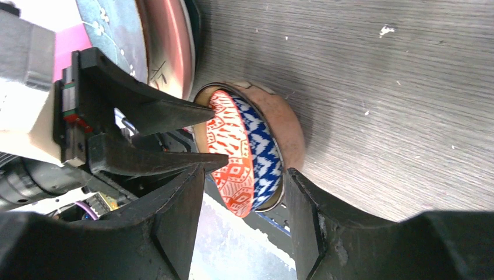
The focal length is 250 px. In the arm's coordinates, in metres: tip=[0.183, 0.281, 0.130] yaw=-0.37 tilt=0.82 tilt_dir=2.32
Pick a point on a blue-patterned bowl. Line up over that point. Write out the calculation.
Blue-patterned bowl: pixel (266, 160)
Where the gripper would land: (336, 110)
Gap right in the image ≈ -0.011 m
Gap up in the image ≈ -0.018 m
Image right, in the arm's axes = (cos(yaw), sin(yaw)) = (cos(-0.37), sin(-0.37)) = (0.932, -0.362)
Image up, in the arm's axes = (-sin(yaw), cos(yaw)) = (0.362, 0.932)
Move = gap right * image right + gap up * image up = -0.011 * (0.932, -0.362) + (-0.018) * (0.362, 0.932) = (-0.017, -0.013) m
Target = tip + move = (0.183, 0.281) + (-0.017, -0.013) = (0.166, 0.268) m
Length of the move = sqrt((-0.017)^2 + (-0.013)^2) = 0.021 m
Lined up already (within 0.02 m)? 0.021 >= 0.02, so no
